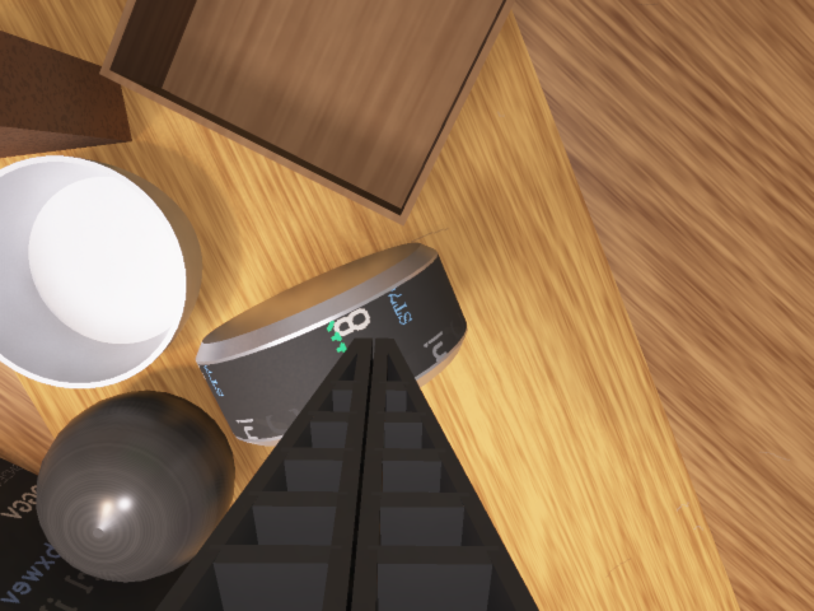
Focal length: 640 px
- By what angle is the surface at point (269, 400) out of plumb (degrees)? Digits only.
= 66
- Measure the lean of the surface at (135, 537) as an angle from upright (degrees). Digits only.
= 68
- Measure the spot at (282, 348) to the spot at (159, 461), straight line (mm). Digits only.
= 73
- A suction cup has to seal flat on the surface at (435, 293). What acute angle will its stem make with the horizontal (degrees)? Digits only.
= 28
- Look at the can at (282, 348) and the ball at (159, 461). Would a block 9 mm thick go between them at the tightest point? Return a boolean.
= true
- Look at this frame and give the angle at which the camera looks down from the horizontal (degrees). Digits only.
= 78
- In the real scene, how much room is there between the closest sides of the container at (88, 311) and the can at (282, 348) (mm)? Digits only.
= 12
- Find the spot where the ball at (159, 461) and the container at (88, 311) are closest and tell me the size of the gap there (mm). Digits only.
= 6
